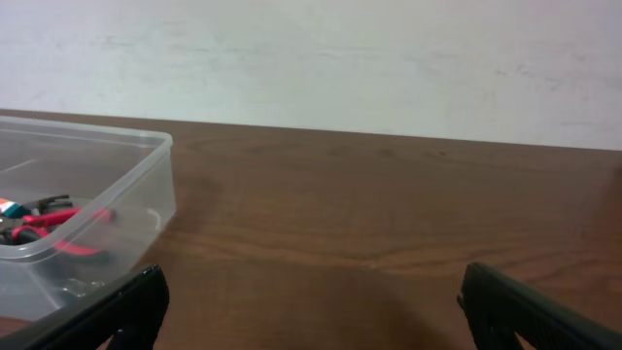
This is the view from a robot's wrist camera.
To line up with the container at (102,164), the gripper must shift left.
The remaining forward travel before the fingers are even with the container at (102,164) is 26.4 cm.
